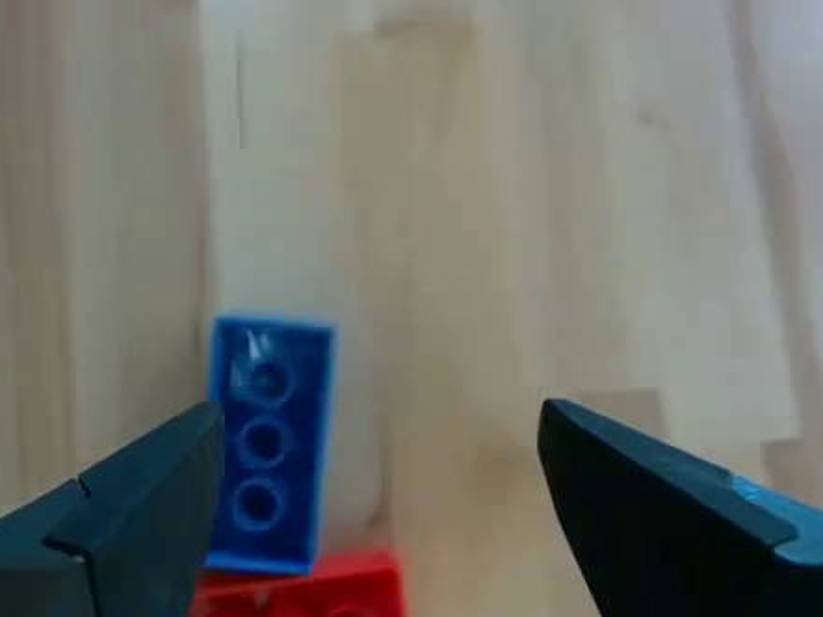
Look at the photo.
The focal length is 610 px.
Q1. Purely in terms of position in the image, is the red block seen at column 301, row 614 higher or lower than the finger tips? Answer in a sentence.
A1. In the image, the red block seen at column 301, row 614 appears lower than the finger tips.

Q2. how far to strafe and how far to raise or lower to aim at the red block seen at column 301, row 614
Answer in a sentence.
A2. Correction is 0.020 meters left and 0.063 meters down.

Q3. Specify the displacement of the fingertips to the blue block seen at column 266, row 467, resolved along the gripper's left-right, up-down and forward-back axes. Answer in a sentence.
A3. Move 0.029 meters left, 0.030 meters down and 0.035 meters forward.

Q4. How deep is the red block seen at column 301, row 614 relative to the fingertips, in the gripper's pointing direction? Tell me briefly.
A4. Approximately 0.019 meters.

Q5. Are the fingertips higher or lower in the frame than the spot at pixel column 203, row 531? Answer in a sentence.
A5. The fingertips are higher in the frame.

